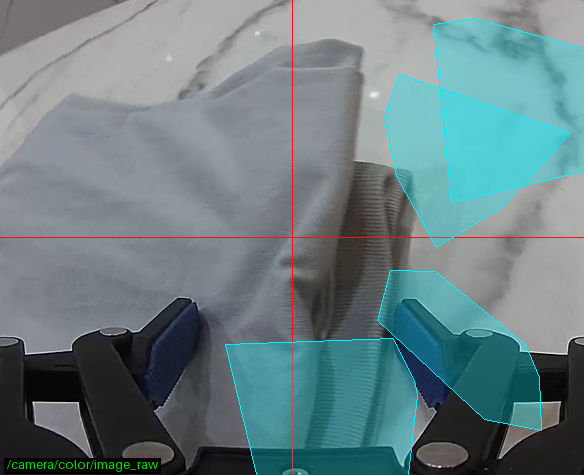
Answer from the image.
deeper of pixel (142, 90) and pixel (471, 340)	pixel (142, 90)
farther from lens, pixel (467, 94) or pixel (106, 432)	pixel (467, 94)
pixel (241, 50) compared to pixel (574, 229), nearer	pixel (574, 229)
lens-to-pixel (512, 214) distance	18.2 cm
